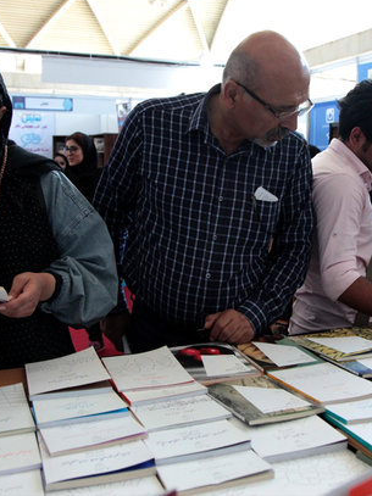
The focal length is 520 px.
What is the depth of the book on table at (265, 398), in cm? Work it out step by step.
Edge pixels: (207, 386), (322, 410)
Real size ≈ 27.8 cm
Apparent size = √((322 − 207)² + (410 − 386)²) = 117 px
Distance from the camera = focal length × real size / apparent size = 520 × 27.8 / 117 = 123.6 cm
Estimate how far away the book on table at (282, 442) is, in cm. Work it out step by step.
Edge pixels: (249, 442), (346, 438)
Real size ≈ 20.1 cm
Apparent size = √((346 − 249)² + (442 − 438)²) = 97 px
Distance from the camera = focal length × real size / apparent size = 520 × 20.1 / 97 = 107.8 cm
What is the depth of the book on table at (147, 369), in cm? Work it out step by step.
Edge pixels: (102, 359), (193, 380)
Real size ≈ 25.2 cm
Apparent size = √((193 − 102)² + (380 − 359)²) = 93 px
Distance from the camera = focal length × real size / apparent size = 520 × 25.2 / 93 = 140.9 cm
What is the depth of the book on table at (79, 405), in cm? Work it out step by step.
Edge pixels: (32, 413), (119, 396)
Real size ≈ 19.9 cm
Apparent size = √((119 − 32)² + (413 − 396)²) = 89 px
Distance from the camera = focal length × real size / apparent size = 520 × 19.9 / 89 = 116.3 cm
